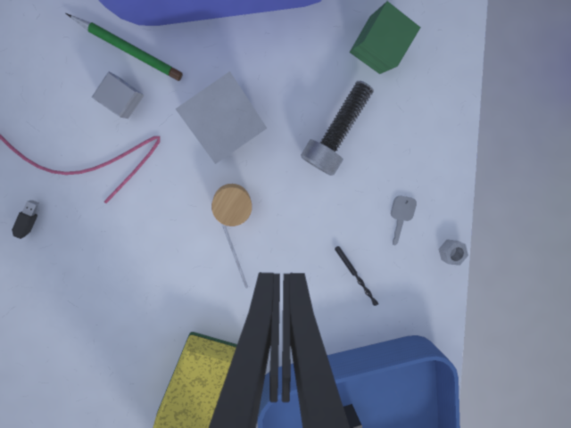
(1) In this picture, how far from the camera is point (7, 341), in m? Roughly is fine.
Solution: About 0.34 meters
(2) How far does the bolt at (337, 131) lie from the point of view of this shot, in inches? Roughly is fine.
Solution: About 12 inches
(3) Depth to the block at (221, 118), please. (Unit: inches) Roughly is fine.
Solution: About 11 inches
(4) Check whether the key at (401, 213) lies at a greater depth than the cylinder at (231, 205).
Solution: Yes
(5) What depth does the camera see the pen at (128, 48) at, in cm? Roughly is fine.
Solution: About 29 centimeters
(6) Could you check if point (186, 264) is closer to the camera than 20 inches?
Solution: Yes
